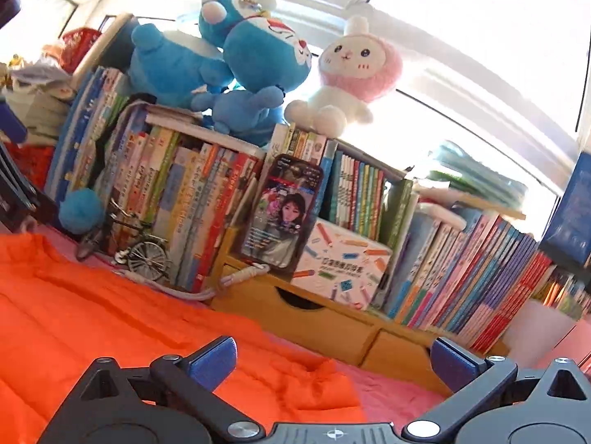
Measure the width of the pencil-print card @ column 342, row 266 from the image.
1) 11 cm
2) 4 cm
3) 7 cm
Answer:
1) 11 cm
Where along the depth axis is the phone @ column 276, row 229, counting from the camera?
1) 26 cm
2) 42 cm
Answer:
2) 42 cm
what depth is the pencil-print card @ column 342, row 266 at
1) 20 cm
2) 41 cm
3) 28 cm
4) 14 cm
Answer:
2) 41 cm
